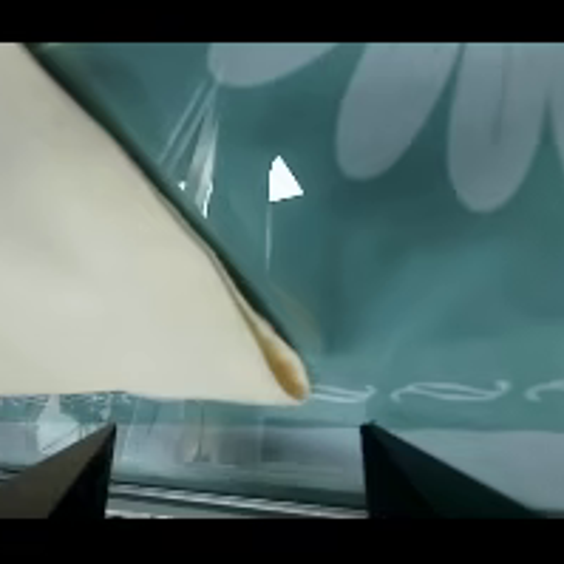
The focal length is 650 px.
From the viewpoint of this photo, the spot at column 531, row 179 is 146 mm away.
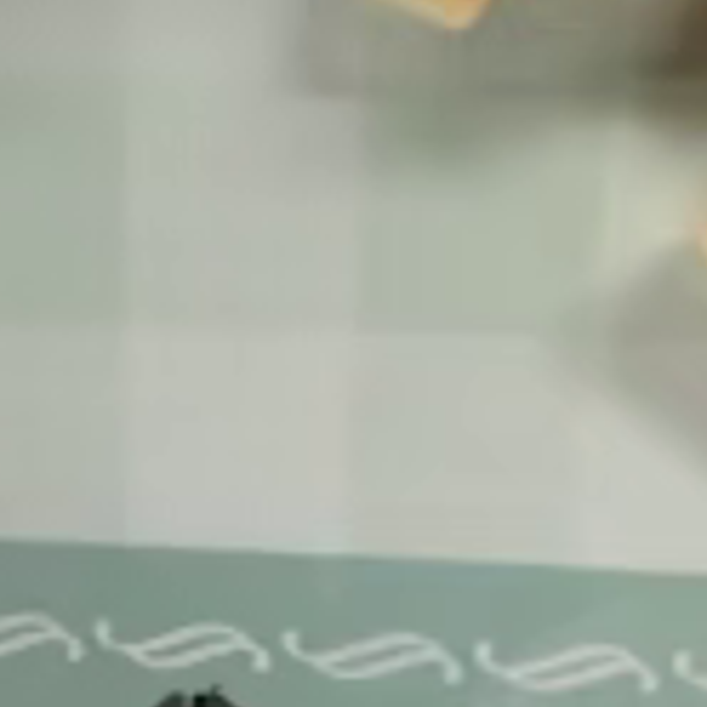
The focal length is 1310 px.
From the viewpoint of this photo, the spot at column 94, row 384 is 238 mm away.
